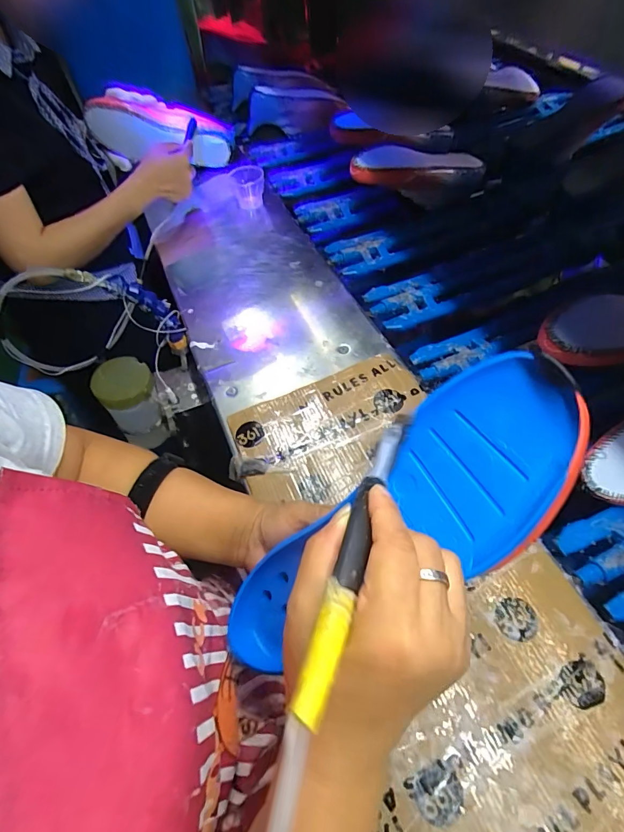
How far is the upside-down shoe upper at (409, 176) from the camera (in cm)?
70.7
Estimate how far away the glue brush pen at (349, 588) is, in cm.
20.7
